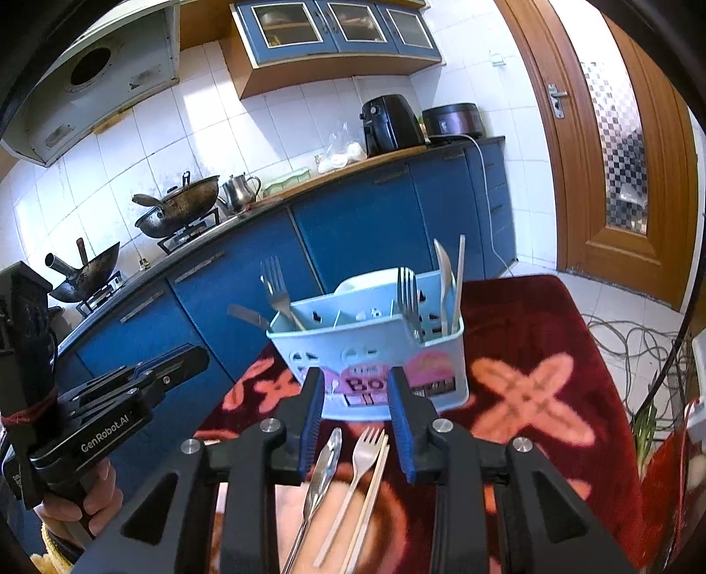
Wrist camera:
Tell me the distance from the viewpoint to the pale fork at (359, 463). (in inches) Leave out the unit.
9.5
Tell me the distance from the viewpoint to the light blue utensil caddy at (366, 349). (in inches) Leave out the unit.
9.6
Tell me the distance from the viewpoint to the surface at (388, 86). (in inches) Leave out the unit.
47.8
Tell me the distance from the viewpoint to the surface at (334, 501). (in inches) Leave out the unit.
8.4
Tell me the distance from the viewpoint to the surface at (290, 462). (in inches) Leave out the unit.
2.7
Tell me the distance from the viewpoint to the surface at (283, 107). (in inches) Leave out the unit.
39.1
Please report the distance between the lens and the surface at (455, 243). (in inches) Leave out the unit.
43.4
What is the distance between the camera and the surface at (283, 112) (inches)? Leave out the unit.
39.6
